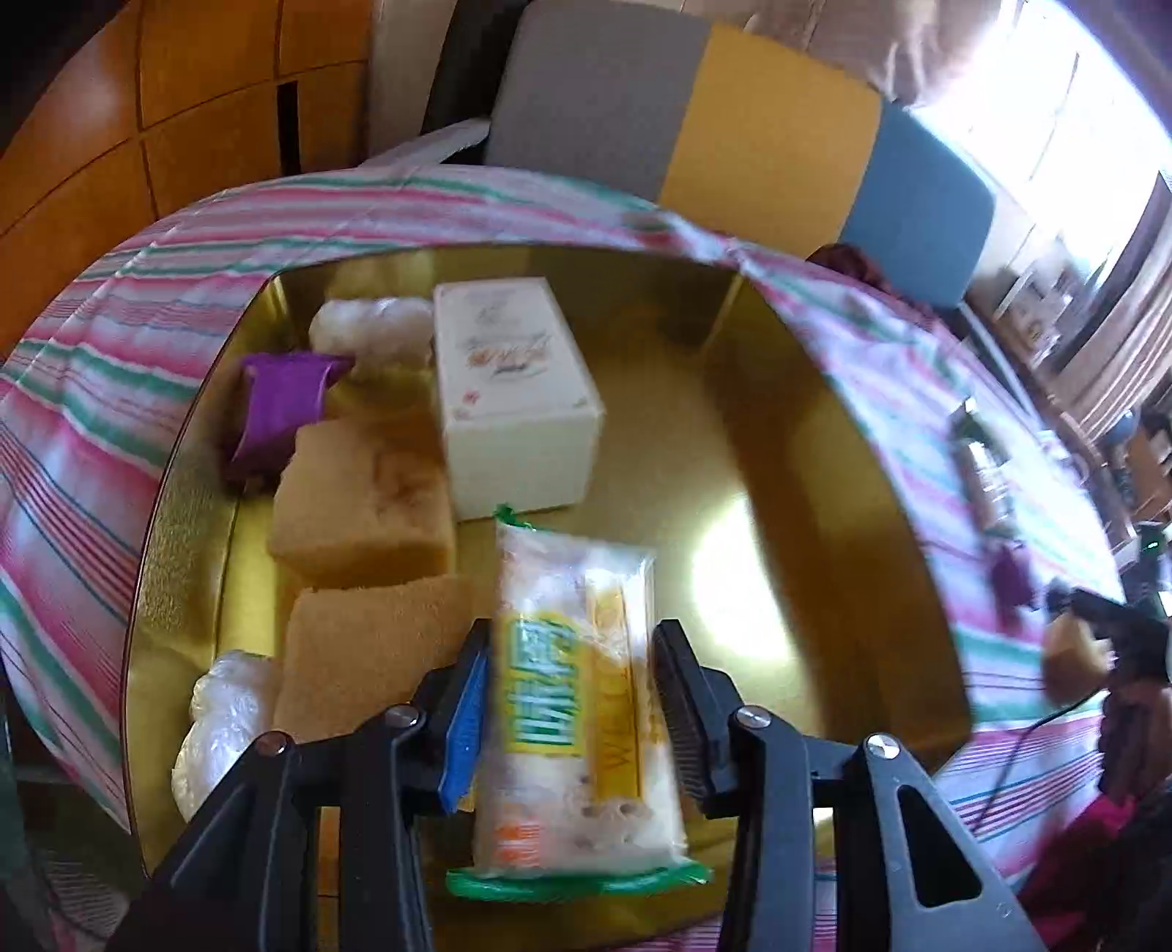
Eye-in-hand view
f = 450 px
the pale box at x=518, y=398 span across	0.05 m
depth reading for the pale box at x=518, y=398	0.14 m
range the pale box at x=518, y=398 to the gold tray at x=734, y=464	0.12 m
